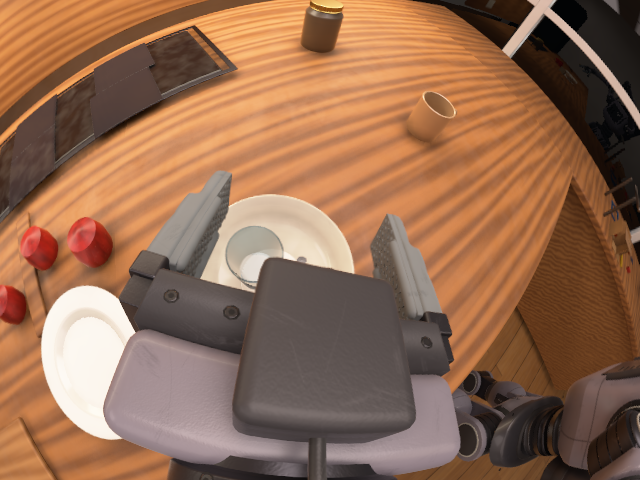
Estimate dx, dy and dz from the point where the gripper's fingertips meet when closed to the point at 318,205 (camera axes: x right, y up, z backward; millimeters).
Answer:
(6, 42, -288)

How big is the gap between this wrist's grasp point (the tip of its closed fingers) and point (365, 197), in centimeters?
33.0

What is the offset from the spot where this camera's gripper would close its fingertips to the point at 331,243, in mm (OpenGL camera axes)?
(25, -23, -225)

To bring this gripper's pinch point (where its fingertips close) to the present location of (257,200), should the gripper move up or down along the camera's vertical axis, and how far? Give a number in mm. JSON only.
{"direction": "up", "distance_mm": 39}

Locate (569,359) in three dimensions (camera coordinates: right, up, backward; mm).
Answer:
(1792, -858, -1115)

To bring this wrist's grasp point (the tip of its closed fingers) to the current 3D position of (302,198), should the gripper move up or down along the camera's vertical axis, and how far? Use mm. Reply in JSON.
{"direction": "up", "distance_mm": 54}

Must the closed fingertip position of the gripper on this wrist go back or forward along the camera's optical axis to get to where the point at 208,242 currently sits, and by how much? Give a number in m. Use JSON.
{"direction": "back", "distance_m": 0.035}

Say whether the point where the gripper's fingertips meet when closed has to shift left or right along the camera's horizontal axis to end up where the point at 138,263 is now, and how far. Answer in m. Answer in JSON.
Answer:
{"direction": "left", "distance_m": 0.054}

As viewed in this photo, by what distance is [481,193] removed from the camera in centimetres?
53.9

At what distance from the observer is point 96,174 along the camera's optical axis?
1.258 feet

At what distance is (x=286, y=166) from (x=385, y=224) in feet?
1.130

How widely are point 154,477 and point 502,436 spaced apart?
715mm

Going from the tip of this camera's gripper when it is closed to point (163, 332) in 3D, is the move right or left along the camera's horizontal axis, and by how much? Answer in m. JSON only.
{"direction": "left", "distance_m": 0.032}

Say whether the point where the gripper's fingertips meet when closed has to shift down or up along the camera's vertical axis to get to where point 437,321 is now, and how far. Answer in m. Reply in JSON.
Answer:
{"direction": "down", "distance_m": 0.051}

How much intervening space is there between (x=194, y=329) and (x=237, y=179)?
0.413m

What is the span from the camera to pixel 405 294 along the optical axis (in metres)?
0.108

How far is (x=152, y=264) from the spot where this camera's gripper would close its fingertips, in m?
0.098

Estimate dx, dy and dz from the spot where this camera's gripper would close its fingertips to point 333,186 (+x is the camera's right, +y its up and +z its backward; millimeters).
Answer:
(33, 79, -306)

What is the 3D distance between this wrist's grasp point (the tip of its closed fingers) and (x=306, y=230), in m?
0.242

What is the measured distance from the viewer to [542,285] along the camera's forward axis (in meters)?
1.193
